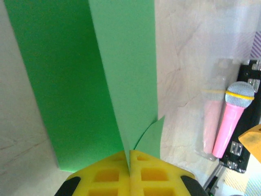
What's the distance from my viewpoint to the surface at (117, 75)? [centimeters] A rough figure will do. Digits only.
10
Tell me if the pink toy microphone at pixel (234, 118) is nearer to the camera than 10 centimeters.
No.
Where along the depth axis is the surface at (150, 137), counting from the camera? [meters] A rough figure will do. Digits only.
0.15
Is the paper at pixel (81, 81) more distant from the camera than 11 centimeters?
No.
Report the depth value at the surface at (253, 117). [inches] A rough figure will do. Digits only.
16
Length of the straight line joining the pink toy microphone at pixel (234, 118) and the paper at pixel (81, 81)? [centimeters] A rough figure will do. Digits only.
37
